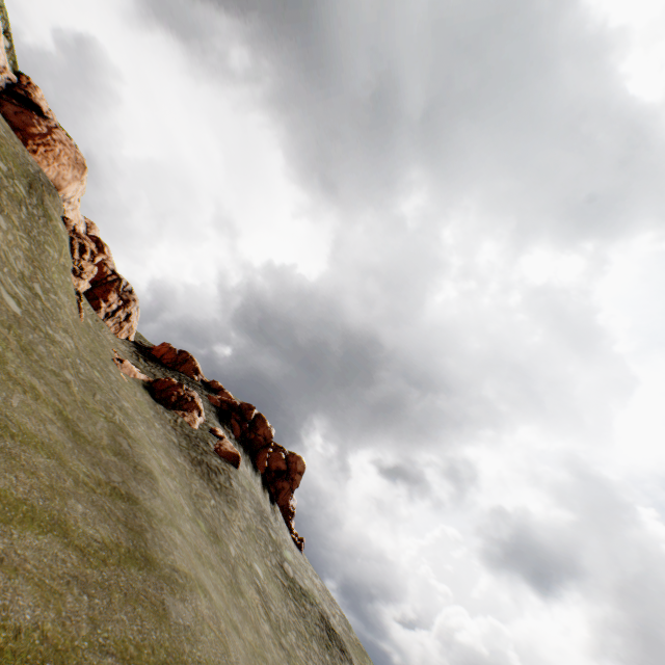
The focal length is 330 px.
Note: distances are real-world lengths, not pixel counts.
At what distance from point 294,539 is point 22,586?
1757 inches

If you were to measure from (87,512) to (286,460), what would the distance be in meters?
43.2

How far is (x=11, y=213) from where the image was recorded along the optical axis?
2027 cm

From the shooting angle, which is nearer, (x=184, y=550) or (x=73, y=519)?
(x=73, y=519)

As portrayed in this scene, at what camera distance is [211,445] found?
3017 cm

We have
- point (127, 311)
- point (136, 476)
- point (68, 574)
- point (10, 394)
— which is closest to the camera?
point (68, 574)

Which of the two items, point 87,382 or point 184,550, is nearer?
point 184,550

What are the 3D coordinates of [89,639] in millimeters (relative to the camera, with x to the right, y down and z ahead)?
(-4760, 6024, 6523)

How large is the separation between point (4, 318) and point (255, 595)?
60.6 ft

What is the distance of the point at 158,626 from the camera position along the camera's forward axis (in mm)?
8195

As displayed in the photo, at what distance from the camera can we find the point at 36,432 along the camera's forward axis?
10.5 metres

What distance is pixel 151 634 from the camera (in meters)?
7.76

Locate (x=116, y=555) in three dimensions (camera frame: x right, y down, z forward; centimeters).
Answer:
(-590, 610, 910)

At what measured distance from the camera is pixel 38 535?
7.49 m

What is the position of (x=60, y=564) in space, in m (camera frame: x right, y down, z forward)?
(-6.06, 5.18, 7.41)

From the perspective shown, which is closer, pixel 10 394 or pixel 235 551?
pixel 10 394

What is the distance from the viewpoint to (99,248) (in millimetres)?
38719

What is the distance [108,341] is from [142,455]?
21041 mm

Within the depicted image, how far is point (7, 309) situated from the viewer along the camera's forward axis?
14633 millimetres

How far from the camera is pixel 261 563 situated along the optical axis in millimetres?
22906

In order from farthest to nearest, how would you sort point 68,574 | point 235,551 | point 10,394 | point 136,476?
point 235,551, point 136,476, point 10,394, point 68,574

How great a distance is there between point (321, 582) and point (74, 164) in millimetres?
56582

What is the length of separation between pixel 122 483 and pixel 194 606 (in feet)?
17.7
